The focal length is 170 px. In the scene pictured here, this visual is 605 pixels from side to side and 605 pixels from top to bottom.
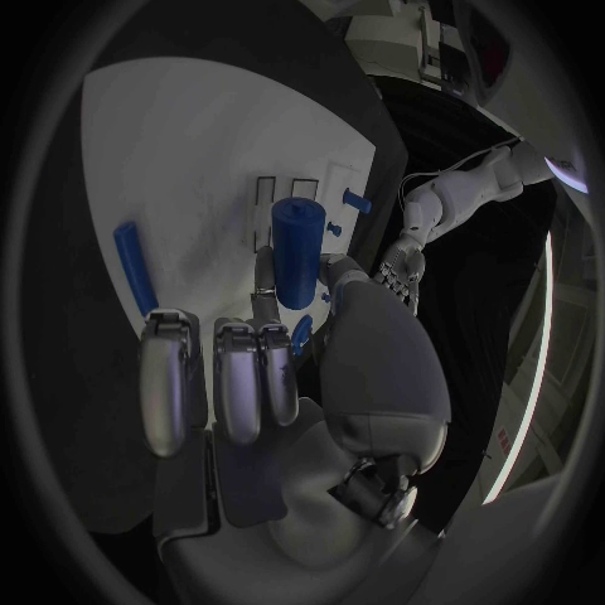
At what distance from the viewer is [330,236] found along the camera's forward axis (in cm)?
26.9

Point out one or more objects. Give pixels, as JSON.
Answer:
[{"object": "blue cylinder", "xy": [298, 250]}]

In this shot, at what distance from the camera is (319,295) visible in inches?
14.31

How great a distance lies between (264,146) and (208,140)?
0.05 metres

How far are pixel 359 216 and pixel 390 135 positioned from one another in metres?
0.18

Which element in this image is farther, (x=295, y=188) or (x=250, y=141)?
(x=295, y=188)

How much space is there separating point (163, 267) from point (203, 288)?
4.2 cm

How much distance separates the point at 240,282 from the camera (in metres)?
0.17

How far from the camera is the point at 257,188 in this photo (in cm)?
12.1

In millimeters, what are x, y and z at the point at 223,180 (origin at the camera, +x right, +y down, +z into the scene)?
(-56, -74, 109)

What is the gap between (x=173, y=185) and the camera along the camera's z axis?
83 mm

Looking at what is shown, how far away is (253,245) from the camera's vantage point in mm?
150

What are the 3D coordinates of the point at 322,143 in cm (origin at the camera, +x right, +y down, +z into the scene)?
(2.8, -14.8, 16.3)

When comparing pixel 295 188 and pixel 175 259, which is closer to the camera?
pixel 175 259

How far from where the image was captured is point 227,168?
0.11m

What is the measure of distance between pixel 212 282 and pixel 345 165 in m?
0.22

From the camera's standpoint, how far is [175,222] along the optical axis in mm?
95

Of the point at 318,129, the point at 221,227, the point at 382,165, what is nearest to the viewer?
the point at 221,227
